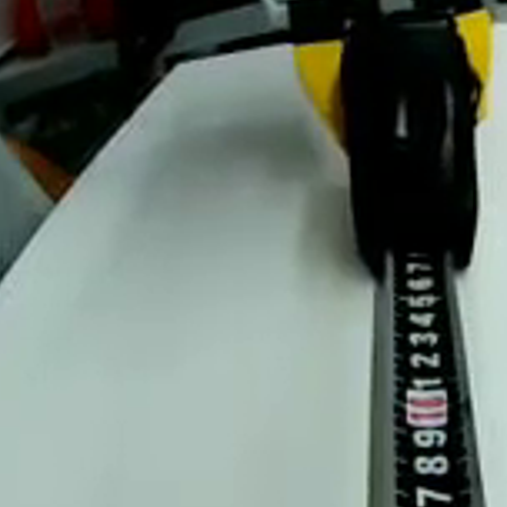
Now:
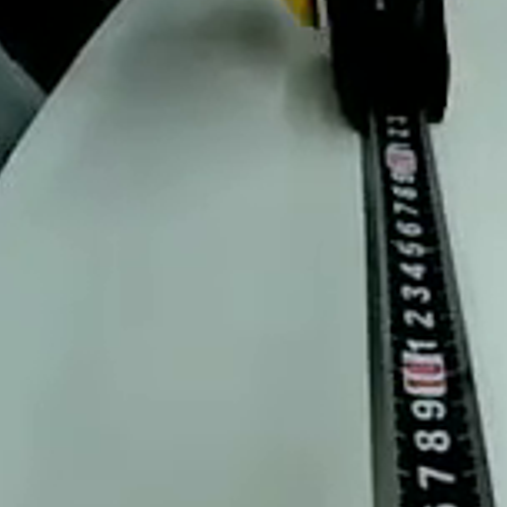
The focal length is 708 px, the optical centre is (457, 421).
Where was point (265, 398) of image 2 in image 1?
out of view
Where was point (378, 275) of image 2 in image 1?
[391, 446]
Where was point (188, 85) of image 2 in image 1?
[200, 203]
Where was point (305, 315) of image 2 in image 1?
[307, 486]
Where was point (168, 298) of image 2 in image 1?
[159, 451]
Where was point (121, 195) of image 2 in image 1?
[120, 323]
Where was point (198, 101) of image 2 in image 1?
[209, 223]
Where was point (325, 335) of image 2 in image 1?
out of view
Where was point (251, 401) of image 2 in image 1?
out of view
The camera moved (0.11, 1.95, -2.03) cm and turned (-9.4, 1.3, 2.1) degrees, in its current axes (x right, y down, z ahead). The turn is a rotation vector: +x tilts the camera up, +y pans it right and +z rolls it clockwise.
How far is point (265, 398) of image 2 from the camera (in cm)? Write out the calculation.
Match in image 1: out of view, so can't triangulate
Depth by eye ~ 18.4 cm
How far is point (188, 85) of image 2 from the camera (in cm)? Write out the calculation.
Match in image 1: (200, 203)
Lens distortion: too large to triangulate
Depth by eye ~ 28.4 cm
